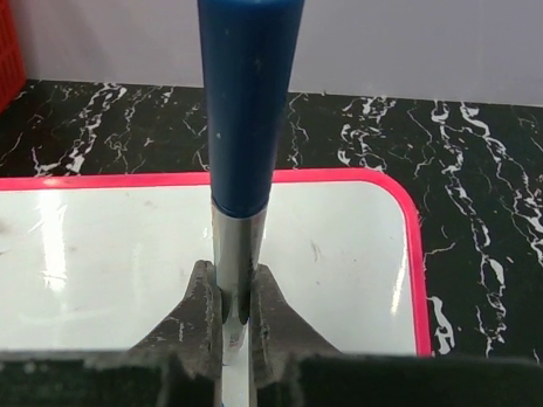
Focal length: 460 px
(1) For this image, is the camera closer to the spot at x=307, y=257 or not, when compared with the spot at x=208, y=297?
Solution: no
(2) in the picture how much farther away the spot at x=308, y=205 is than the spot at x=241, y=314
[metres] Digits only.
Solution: 0.091
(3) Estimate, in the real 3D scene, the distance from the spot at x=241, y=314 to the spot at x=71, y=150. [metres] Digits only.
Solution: 0.460
